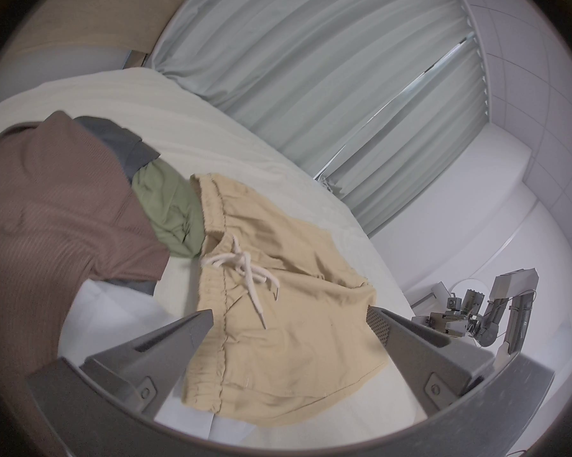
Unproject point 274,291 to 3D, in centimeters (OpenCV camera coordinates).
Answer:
(-1.7, 9.3, 23.5)

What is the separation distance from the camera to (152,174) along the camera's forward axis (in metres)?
0.16

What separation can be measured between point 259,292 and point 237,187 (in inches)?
7.94

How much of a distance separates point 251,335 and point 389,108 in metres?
1.60

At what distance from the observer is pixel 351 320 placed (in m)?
0.32

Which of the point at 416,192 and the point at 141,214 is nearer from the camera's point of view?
the point at 141,214

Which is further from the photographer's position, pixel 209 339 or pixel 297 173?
pixel 297 173

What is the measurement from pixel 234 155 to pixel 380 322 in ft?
1.73

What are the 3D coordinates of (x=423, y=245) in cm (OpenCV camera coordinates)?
(177.5, 22.1, 175.5)

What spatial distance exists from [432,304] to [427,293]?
18.5 cm

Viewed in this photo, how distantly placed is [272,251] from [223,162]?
11.38 inches

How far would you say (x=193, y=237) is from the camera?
176 millimetres

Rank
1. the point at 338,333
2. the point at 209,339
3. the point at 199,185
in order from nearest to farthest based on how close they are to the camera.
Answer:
the point at 209,339, the point at 199,185, the point at 338,333

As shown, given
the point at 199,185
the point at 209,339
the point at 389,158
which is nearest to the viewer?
the point at 209,339

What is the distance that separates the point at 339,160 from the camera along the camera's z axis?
130.7cm

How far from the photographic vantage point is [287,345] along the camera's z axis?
0.618 feet

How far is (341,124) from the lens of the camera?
1.06 meters

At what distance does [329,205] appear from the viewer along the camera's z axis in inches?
39.19

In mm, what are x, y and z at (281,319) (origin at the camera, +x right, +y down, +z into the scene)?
(-7, 126, 213)

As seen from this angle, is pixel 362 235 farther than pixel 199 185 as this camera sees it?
Yes

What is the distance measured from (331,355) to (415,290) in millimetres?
2406

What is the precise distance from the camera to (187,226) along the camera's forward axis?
17.3cm

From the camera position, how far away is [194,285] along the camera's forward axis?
0.539ft
